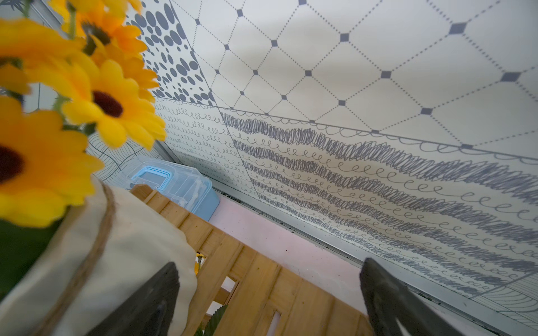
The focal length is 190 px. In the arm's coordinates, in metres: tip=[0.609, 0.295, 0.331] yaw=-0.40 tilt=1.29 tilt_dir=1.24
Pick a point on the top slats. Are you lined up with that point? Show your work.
Top slats: at (262, 276)
Spot straight below the gripper: (277, 289)
Gap right in the picture: about -0.009 m
Gap up in the picture: about 0.007 m
Picture right, in the arm's axes = (cos(yaw), sin(yaw)) = (cos(-0.40), sin(-0.40)) = (0.921, -0.389)
Picture up, in the arm's axes = (-sin(yaw), cos(yaw)) = (0.389, 0.921)
Move = gap right * picture right + gap up * picture up = -0.009 * (0.921, -0.389) + 0.007 * (0.389, 0.921) = (-0.006, 0.010) m
Target = tip + move = (0.609, 0.295) + (-0.006, 0.010) = (0.603, 0.305) m
Length of the move = sqrt((-0.006)^2 + 0.010^2) = 0.012 m
Lined up (within 0.02 m)? 0.012 < 0.02, so yes
